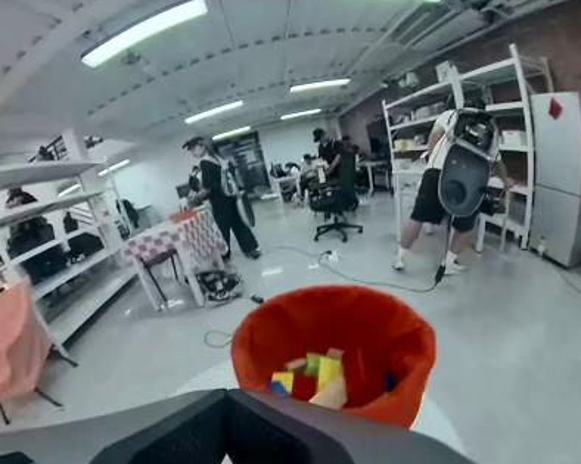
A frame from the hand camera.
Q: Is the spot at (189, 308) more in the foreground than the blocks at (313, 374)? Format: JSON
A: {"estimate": false}
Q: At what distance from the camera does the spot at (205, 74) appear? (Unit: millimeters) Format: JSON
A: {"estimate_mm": 3112}
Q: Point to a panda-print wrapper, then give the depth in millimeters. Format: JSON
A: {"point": null, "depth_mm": null}
